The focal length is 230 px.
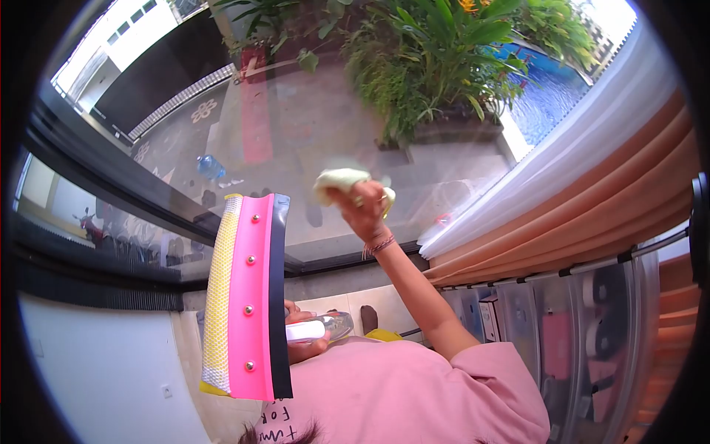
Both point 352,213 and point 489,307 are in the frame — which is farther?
point 489,307

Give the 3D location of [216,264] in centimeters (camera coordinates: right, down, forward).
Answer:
(-15.4, 3.7, 20.8)

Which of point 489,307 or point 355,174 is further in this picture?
point 489,307

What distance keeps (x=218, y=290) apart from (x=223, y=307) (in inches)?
0.74

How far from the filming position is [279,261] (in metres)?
0.24

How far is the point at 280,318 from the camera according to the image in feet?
0.66

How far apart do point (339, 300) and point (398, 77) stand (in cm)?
202.1

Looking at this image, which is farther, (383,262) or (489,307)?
(489,307)

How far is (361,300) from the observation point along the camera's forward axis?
1336 millimetres

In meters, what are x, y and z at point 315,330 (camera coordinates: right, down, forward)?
(-0.056, 0.126, 0.265)

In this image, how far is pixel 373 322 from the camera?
1.24 meters

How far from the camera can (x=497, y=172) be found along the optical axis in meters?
2.01

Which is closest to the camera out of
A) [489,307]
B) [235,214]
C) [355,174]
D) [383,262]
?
[235,214]

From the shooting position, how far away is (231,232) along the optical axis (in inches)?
9.31

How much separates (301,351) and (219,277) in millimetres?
180

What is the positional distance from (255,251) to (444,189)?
5.509 feet

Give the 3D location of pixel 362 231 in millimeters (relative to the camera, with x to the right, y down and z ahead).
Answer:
(4, 2, 394)

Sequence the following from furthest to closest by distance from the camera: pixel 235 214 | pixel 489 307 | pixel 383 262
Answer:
1. pixel 489 307
2. pixel 383 262
3. pixel 235 214

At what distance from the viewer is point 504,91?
156.4 cm

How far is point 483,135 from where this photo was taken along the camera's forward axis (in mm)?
1891

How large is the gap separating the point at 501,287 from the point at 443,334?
1.444ft

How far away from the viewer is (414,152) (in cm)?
206.3

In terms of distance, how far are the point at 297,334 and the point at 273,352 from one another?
71 mm
